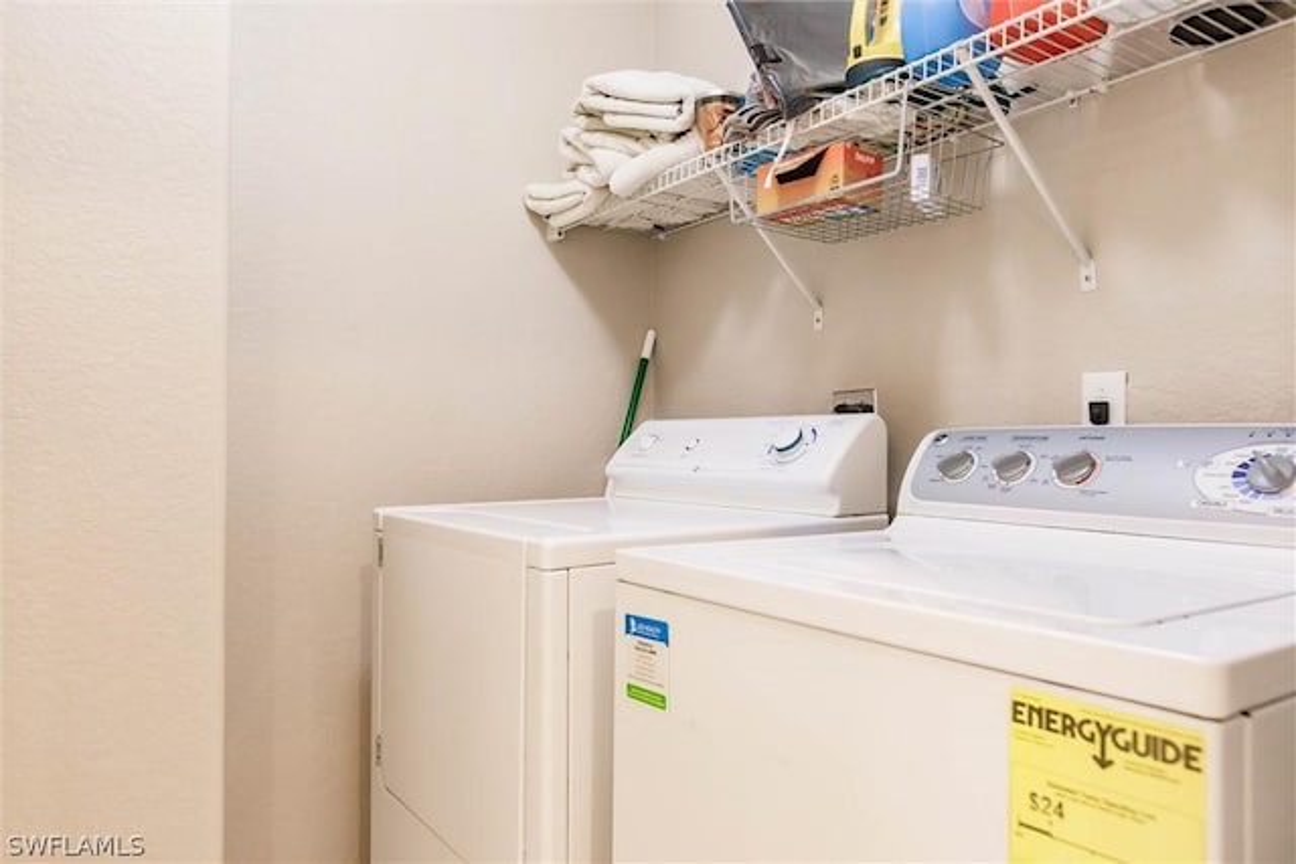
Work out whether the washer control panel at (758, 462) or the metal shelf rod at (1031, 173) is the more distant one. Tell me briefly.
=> The washer control panel is further.
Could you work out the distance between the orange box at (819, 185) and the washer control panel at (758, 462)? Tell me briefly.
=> Straight line: 0.47m.
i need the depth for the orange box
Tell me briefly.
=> 1.68m or so.
